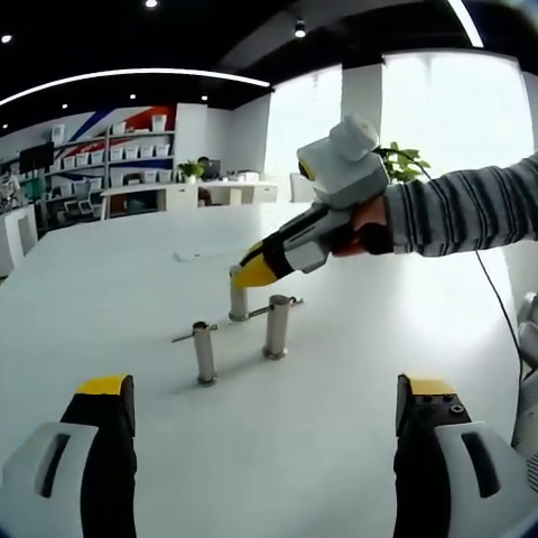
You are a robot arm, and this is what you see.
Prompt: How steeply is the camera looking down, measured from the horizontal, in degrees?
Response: approximately 23 degrees

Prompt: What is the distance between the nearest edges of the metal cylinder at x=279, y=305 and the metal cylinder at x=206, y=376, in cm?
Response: approximately 6 centimeters

